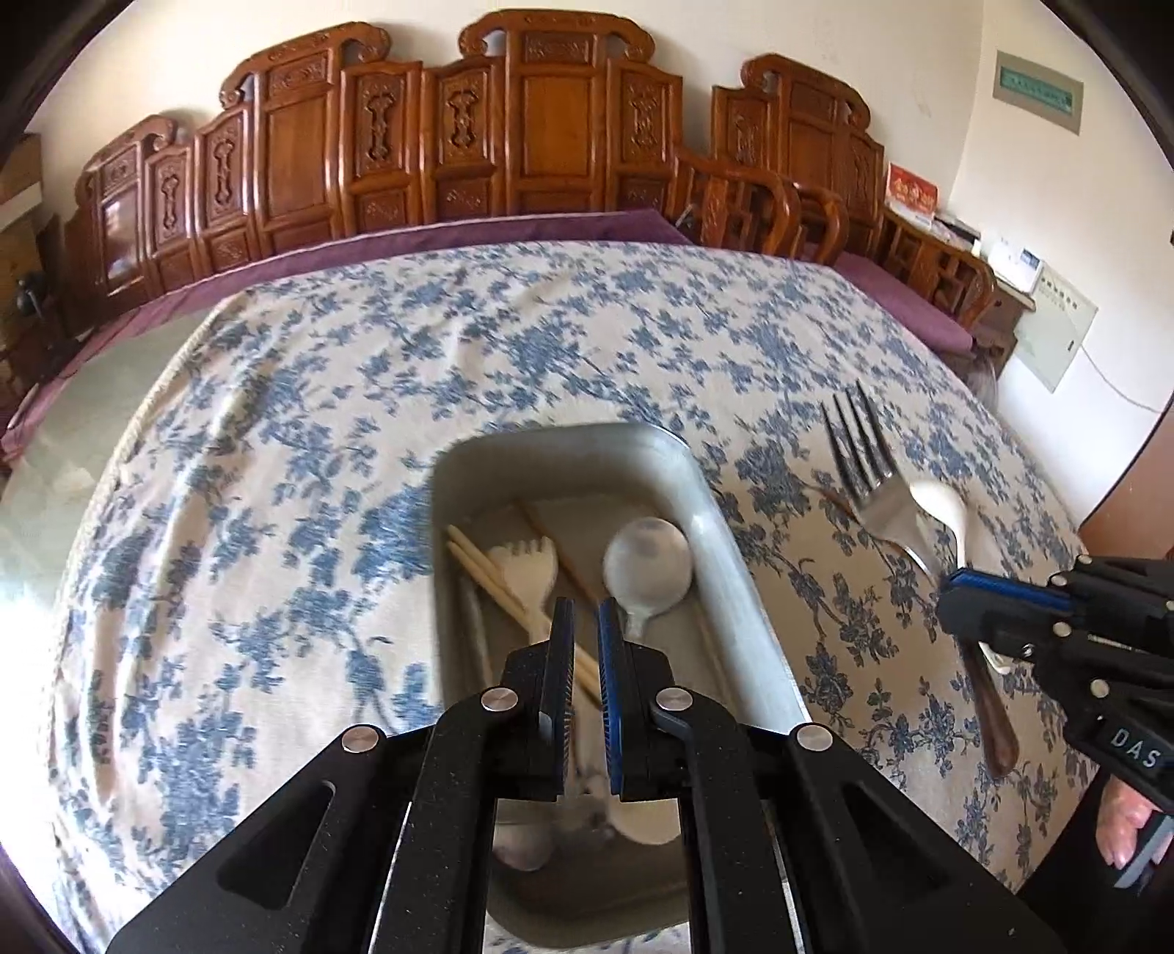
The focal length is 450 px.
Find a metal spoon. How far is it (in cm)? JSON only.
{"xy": [646, 561], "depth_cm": 21.4}
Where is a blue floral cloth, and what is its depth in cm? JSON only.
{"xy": [246, 597], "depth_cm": 19.5}
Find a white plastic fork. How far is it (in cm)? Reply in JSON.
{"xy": [527, 564], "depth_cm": 20.5}
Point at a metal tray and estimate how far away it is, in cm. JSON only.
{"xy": [588, 478], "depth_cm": 24.3}
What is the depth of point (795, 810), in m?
0.06
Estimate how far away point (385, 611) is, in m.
0.20
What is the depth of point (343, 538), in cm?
22.8
